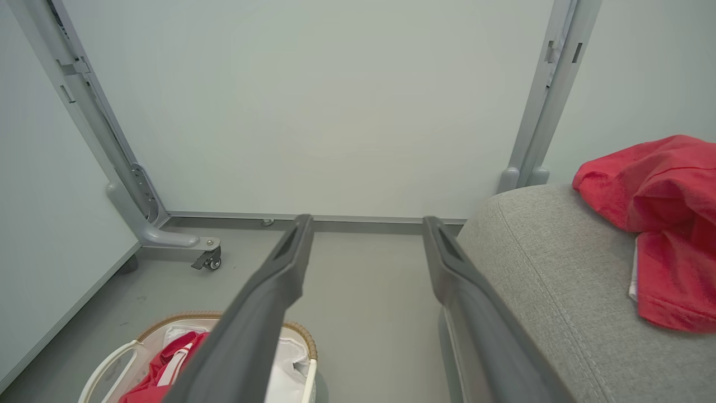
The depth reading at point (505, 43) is 19.9 in.
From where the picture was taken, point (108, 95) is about 24.4 in away.
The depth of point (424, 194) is 27.6 in.
